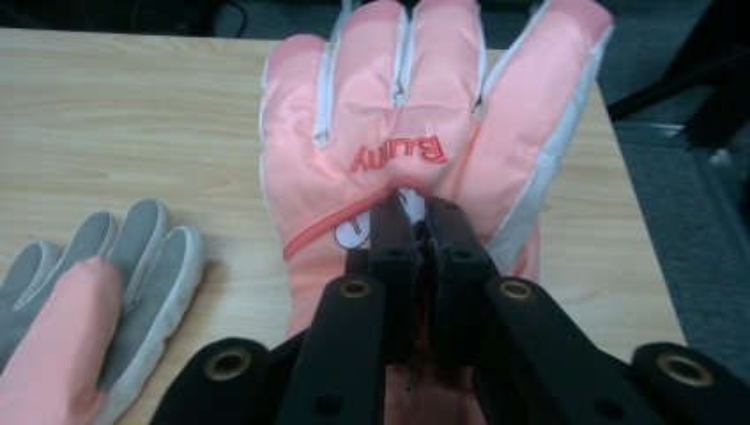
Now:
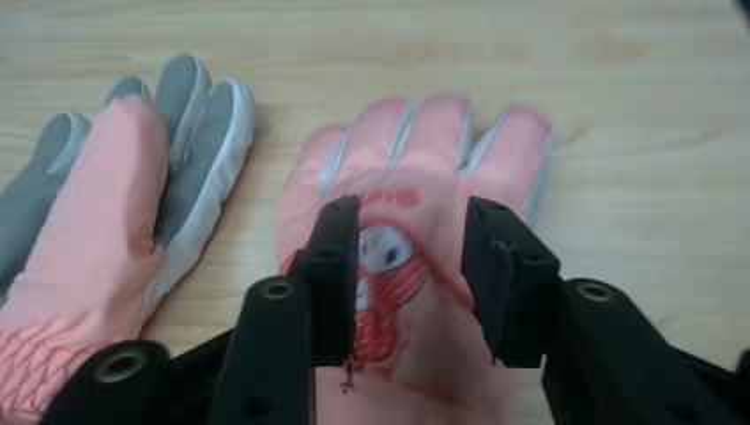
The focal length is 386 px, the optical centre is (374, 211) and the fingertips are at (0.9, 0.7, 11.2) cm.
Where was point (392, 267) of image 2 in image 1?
out of view
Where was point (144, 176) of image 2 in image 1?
[93, 335]
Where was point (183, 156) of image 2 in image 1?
[136, 297]
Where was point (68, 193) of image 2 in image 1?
[24, 349]
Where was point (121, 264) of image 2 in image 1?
[60, 422]
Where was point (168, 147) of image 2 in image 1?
[122, 293]
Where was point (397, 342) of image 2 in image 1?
out of view
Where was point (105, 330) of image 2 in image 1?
out of view
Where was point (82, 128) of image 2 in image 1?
[51, 258]
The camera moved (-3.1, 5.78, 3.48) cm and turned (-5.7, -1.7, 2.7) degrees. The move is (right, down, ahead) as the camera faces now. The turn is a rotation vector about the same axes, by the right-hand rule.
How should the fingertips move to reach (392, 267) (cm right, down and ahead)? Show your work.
In image 1: out of view, so can't triangulate
Depth ≈ 13.0 cm
Right of the camera = (x - centre x) × depth / focal length = (392 - 374) × 13.0 / 386 = 0.6 cm
Down from the camera = (y - centre y) × depth / focal length = (267 - 211) × 13.0 / 386 = 1.9 cm
From the fingertips = (right, down, depth) - fingertips = (0.6, 1.9, 13.0) - (0.9, 0.7, 11.2) = (-0.3, 1.2, 1.8) cm
Would closing now pinch that exact spot? maybe
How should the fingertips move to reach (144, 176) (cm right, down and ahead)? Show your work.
In image 1: (93, 335)
Lens distortion: small
With the camera's turn undone = (93, 335) rotated by (5.7, 1.7, -2.7) degrees = (122, 304)
Disparity in y = 304 - 176 = 128 px
Pixels from centre = 304 - 211 = 93 px
Depth = (focal length × move down - pixels from centre × move ahead) / disparity = (386 × 5.78 - 93 × 3.48) / 128 = (2231.08 - 323.64) / 128 = 1907.44 / 128 = 14.9 cm
Right of the camera = (x - centre x) × depth / focal length = (144 - 374) × 14.9 / 386 = -8.9 cm
Down from the camera = (y - centre y) × depth / focal length = (176 - 211) × 14.9 / 386 = -1.4 cm
From the fingertips = (right, down, depth) - fingertips = (-8.9, -1.4, 14.9) - (0.9, 0.7, 11.2) = (-9.8, -2.1, 3.7) cm
Would closing now pinch that exact spot? no
